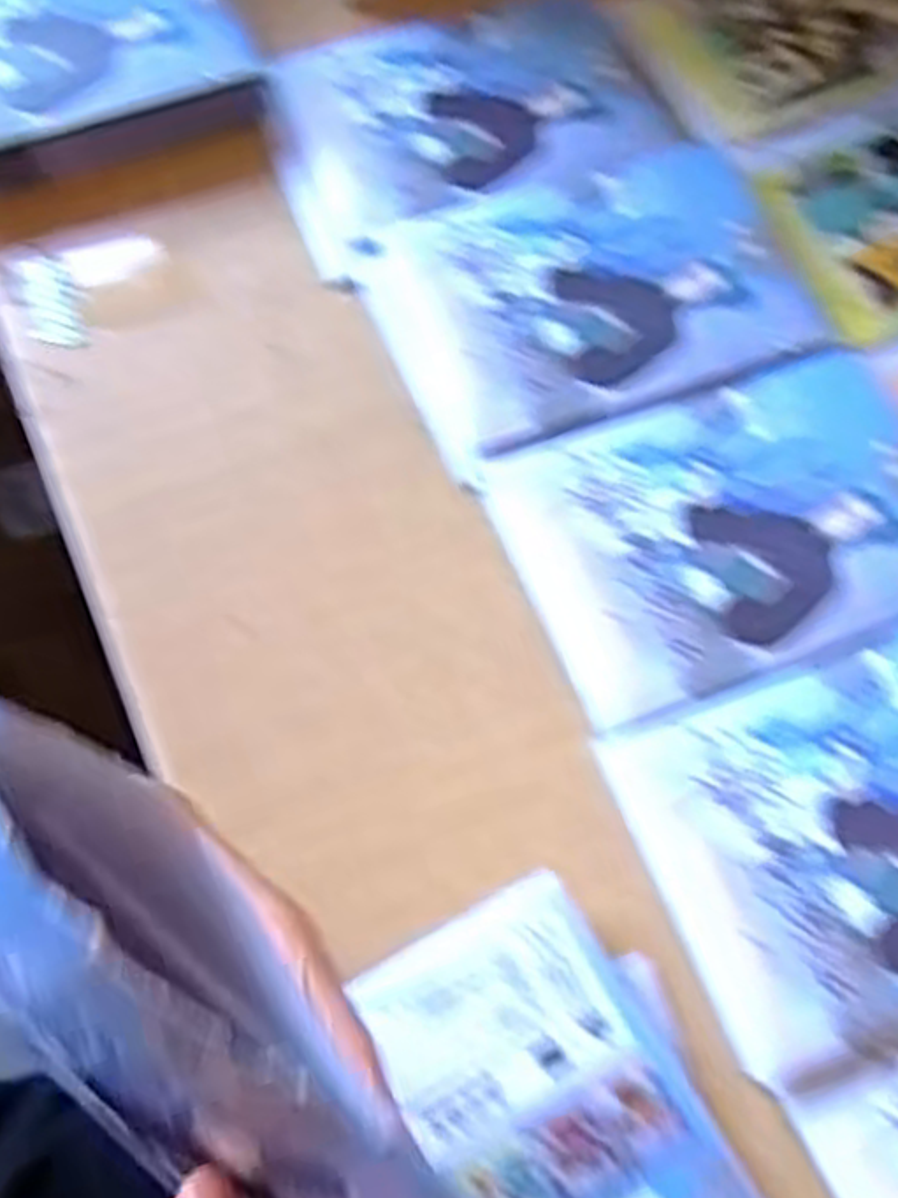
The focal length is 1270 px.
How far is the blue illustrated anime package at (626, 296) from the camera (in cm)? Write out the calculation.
Opposite edges: (401, 373), (769, 225)
Real span ~ 15.1 cm
Span in pixels = sqrt((769 - 401)**2 + (373 - 225)**2) = 397 px
Distance = focal length * real span / span in pixels = 1270 * 15.1 / 397 = 48.3 cm
